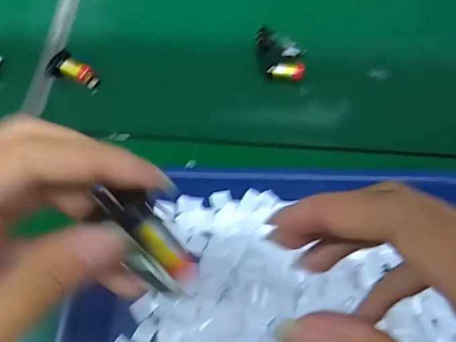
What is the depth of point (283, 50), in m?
0.393
